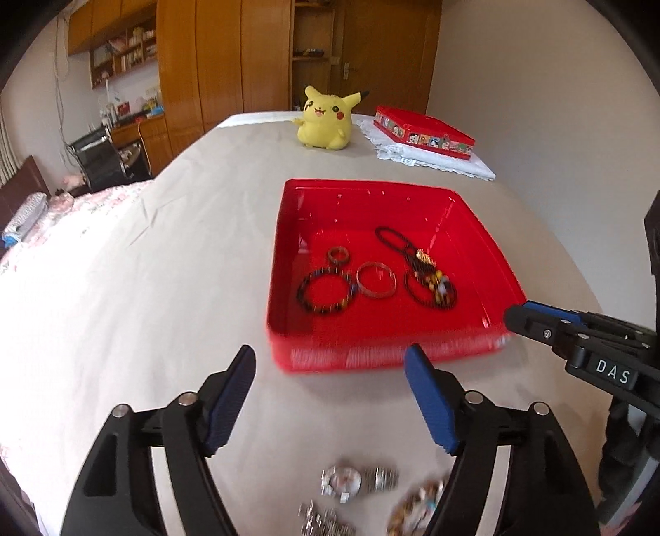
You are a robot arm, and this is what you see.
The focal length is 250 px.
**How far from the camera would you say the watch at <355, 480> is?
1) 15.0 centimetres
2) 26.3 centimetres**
1

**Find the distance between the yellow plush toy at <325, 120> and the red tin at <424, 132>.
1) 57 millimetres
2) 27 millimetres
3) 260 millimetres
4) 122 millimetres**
3

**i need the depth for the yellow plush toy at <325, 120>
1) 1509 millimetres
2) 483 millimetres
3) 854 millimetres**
2

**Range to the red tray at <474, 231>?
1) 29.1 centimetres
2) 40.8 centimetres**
1

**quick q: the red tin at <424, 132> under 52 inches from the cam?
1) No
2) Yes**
2

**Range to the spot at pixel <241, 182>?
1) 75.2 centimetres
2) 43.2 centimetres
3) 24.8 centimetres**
2

